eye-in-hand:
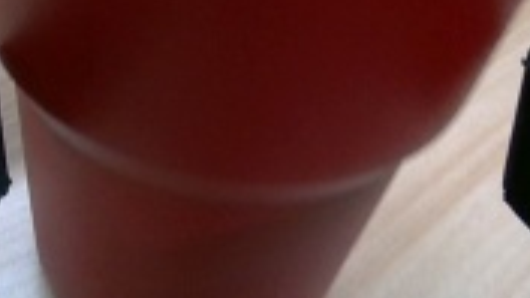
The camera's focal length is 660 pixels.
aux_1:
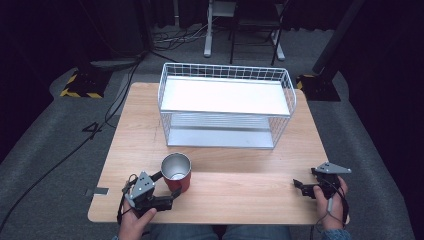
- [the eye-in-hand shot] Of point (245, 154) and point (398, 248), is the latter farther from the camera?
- yes
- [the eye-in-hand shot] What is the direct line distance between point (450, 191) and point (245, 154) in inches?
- ~5.1 inches
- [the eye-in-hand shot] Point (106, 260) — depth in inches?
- Its depth is about 4.5 inches.
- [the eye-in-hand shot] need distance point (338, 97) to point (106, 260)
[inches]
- Around 2.2 inches.
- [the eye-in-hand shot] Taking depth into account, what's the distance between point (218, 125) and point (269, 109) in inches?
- approx 0.3 inches
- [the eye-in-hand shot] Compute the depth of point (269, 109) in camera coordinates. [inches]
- Around 3.1 inches.
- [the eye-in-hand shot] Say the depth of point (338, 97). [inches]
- 3.1 inches, roughly.
